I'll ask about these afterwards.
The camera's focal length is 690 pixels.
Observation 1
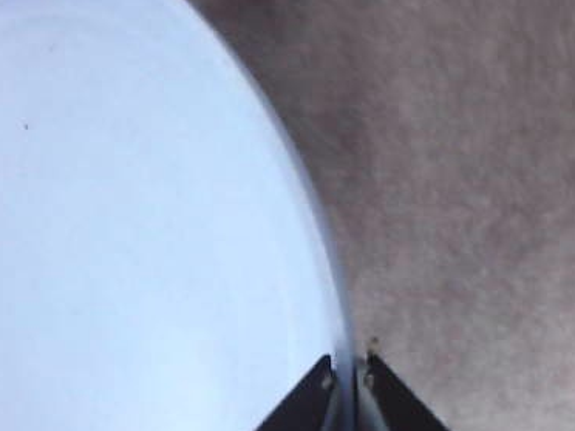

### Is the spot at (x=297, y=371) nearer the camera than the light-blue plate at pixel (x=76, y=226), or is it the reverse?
The spot at (x=297, y=371)

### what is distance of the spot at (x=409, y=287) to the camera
0.256 m

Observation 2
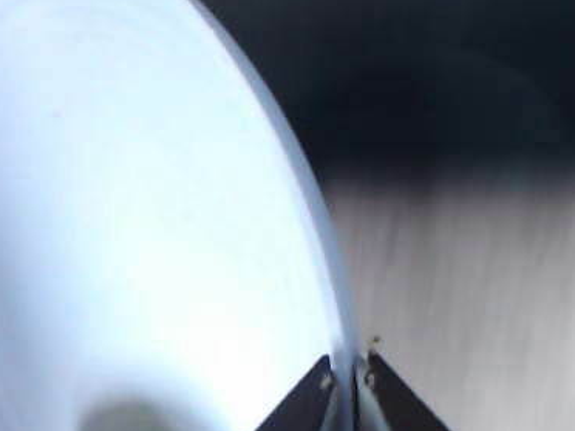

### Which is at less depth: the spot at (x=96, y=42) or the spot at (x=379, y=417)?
The spot at (x=379, y=417)

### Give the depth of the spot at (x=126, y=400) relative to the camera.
0.201 m

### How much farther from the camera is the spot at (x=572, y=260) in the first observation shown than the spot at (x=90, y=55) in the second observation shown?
0.052 m

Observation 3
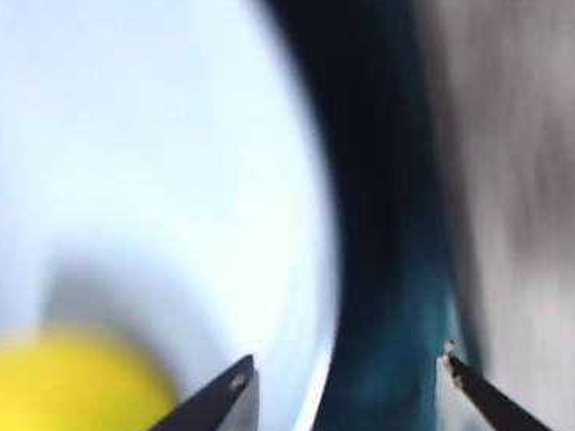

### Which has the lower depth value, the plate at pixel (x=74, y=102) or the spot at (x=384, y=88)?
The spot at (x=384, y=88)

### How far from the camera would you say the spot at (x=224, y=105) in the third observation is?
0.161 m

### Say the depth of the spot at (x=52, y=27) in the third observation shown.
0.187 m

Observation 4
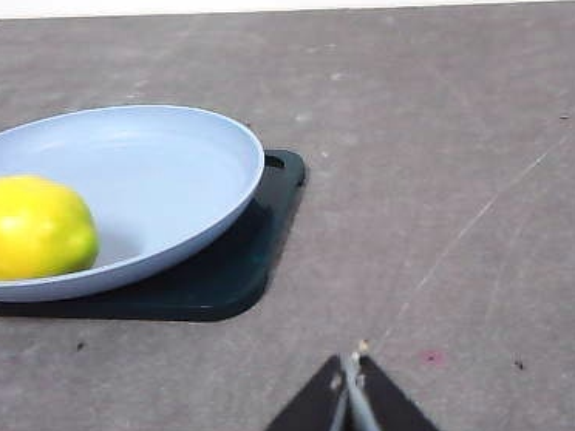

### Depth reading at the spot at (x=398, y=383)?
0.287 m

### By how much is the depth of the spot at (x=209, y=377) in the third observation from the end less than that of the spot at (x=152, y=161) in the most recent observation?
0.272 m

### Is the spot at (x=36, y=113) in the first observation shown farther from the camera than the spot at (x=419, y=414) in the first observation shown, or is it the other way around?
The spot at (x=36, y=113) in the first observation shown

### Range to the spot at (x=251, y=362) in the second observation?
0.169 m

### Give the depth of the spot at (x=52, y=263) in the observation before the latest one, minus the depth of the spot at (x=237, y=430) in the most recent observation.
-0.061 m

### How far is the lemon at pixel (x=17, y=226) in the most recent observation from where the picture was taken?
0.321 m

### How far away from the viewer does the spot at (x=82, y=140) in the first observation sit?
0.189 m

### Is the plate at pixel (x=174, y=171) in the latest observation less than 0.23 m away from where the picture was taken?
No

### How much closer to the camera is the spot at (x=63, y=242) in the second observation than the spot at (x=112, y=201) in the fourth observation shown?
0.215 m

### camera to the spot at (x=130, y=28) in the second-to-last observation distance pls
0.172 m

